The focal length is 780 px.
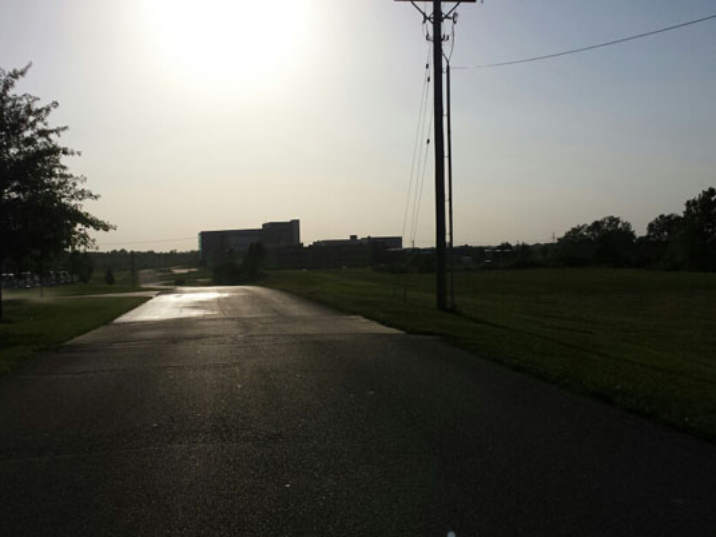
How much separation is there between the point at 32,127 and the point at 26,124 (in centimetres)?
24

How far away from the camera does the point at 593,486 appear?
586 cm

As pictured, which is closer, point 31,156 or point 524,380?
point 524,380

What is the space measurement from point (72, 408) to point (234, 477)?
13.5ft

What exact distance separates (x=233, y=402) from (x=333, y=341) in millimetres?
7425

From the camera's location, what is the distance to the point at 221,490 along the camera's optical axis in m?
5.85

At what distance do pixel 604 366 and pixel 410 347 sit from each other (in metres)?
3.88

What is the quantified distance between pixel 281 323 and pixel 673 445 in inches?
628

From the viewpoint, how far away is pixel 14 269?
86.8ft

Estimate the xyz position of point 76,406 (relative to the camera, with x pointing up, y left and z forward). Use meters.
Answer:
(-1.70, 3.46, 9.56)

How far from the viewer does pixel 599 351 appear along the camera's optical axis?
54.3 feet

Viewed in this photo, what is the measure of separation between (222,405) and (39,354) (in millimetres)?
8150

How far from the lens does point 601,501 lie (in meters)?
5.48

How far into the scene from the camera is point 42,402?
995 centimetres

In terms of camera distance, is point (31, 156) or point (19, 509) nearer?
point (19, 509)

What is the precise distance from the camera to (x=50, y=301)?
42.8 metres

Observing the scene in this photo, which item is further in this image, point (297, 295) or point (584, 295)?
point (584, 295)

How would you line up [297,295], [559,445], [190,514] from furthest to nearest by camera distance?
[297,295], [559,445], [190,514]

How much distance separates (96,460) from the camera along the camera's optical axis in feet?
22.5

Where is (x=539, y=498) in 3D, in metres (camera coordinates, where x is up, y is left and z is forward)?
(-1.62, -1.27, 5.55)

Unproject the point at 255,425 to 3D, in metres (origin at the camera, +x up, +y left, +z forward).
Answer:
(-1.65, 1.08, 8.24)

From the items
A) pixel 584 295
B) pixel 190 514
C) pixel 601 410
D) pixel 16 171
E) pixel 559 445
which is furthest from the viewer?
pixel 584 295

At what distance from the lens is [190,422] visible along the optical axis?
8.41 meters
